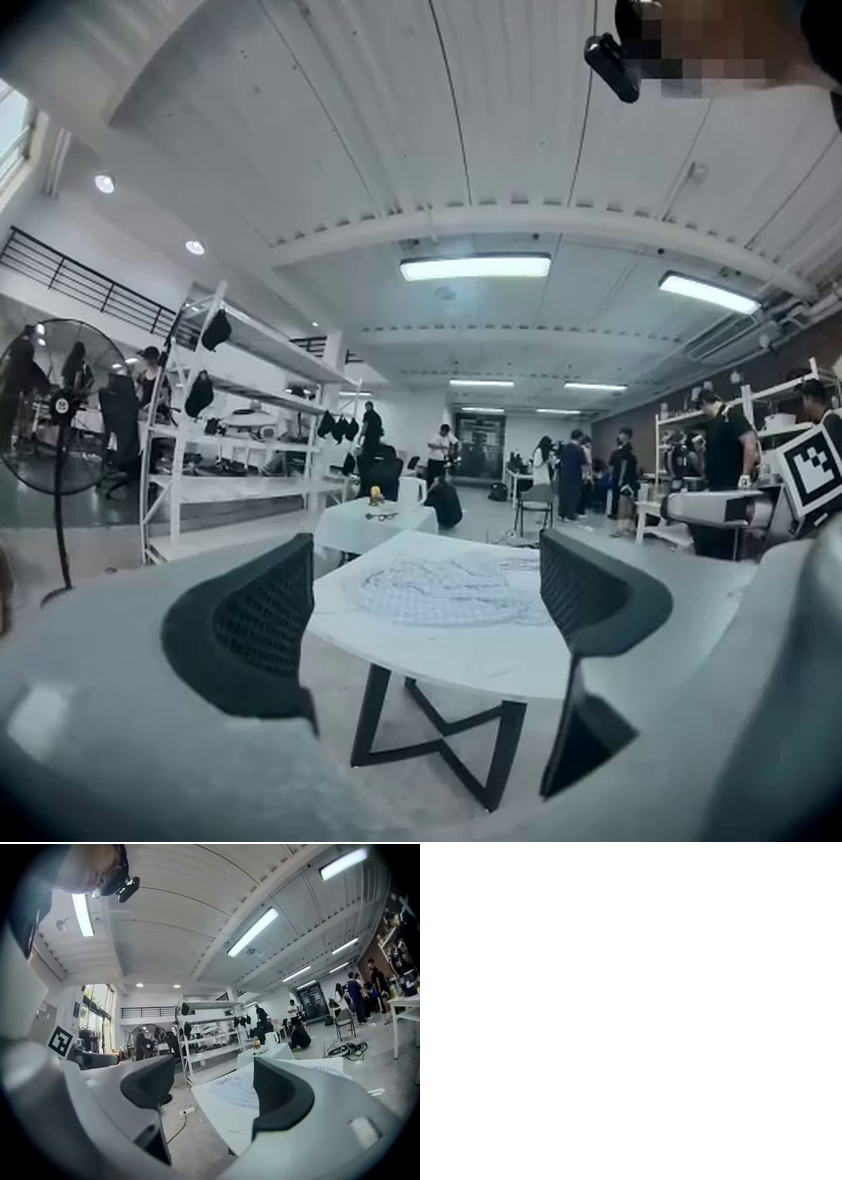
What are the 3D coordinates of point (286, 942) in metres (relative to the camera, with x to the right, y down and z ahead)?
(1.999, -1.809, 2.005)

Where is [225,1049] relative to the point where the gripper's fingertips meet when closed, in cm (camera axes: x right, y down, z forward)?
(33.6, 99.6, 234.0)

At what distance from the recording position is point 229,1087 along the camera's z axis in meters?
0.491

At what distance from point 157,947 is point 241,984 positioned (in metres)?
3.132

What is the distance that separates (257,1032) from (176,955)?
2766mm

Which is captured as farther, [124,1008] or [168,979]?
[124,1008]

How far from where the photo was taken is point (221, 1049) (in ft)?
8.274

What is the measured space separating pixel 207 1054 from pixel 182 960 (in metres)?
2.318

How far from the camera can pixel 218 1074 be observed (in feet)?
6.339

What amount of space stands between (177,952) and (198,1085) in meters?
2.367

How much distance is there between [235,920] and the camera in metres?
1.314

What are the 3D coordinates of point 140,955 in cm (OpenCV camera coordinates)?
(-156.3, -114.8, 171.7)

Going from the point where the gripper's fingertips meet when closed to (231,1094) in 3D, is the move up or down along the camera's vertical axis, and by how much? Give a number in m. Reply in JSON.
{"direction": "down", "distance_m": 0.405}

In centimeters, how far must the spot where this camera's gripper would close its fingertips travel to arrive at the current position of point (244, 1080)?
62.0

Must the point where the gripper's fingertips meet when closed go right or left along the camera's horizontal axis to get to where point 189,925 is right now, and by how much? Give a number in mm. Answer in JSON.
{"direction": "left", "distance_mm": 406}

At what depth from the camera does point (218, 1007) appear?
10.197 feet

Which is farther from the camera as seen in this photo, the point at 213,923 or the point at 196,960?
the point at 196,960

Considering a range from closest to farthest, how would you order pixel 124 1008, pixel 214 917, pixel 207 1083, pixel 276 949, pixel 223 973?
pixel 207 1083 < pixel 214 917 < pixel 276 949 < pixel 223 973 < pixel 124 1008

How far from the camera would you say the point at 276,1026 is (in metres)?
3.083

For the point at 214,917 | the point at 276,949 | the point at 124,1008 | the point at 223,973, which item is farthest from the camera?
the point at 124,1008

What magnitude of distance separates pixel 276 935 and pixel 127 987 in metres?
8.187

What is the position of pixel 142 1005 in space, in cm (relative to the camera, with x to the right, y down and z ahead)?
(-530.4, -22.3, 658.2)

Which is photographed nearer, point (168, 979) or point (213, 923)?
point (213, 923)

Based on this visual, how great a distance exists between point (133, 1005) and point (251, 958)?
8139 millimetres

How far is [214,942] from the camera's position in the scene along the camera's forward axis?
5.999 ft

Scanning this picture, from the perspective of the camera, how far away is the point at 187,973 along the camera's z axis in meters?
2.813

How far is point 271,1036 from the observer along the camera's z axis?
1327 millimetres
